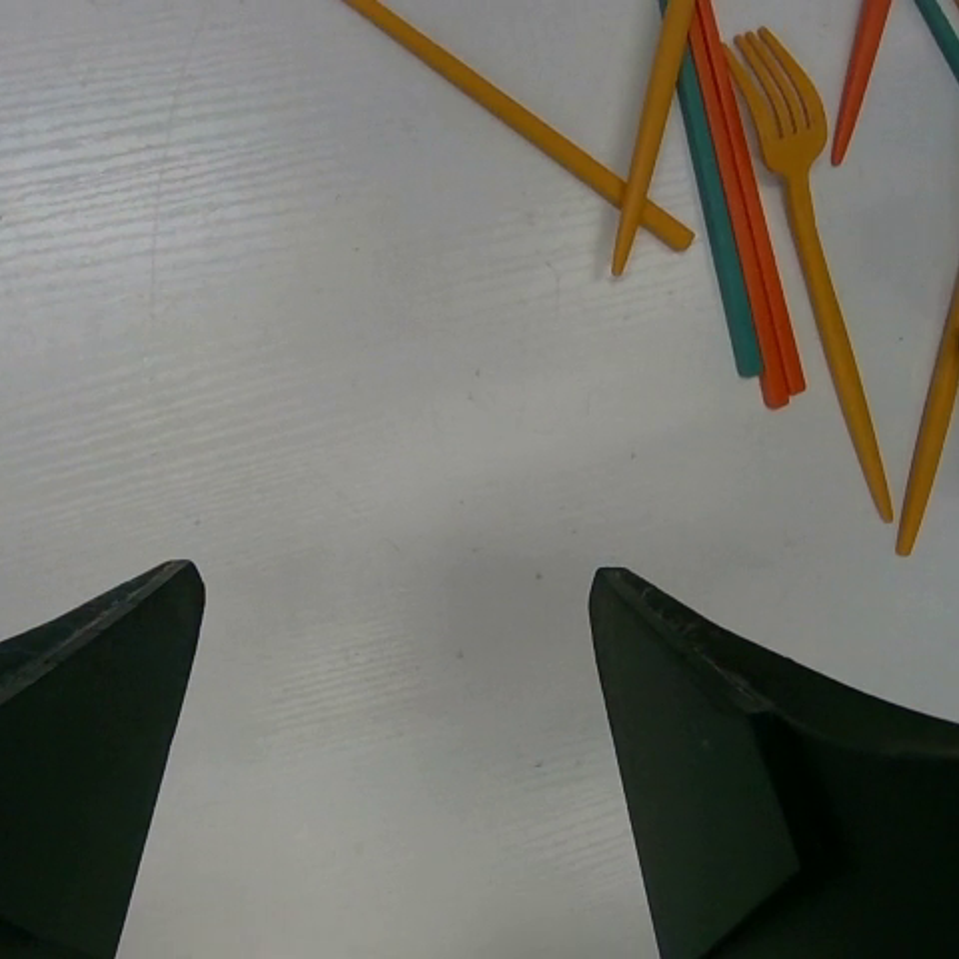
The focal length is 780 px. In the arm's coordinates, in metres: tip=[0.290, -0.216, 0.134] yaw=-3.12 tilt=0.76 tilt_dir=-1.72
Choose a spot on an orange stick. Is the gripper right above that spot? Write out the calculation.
Orange stick: pixel (708, 50)
Going straight down, the gripper lands at: (354, 493)
Gap right in the image ≈ 0.114 m
Gap up in the image ≈ 0.144 m
Image right, in the arm's axes = (cos(yaw), sin(yaw)) = (cos(-3.12), sin(-3.12)) = (-1.000, -0.022)
Image up, in the arm's axes = (-sin(yaw), cos(yaw)) = (0.022, -1.000)
Move = gap right · image right + gap up · image up = 0.114 · (-1.000, -0.022) + 0.144 · (0.022, -1.000) = (-0.111, -0.147) m
Goal = tip + move = (0.290, -0.216) + (-0.111, -0.147) = (0.179, -0.363) m
Length of the move = √((-0.111)² + (-0.147)²) = 0.184 m
Lined up (within 0.02 m)? 0.184 ≥ 0.02, so no
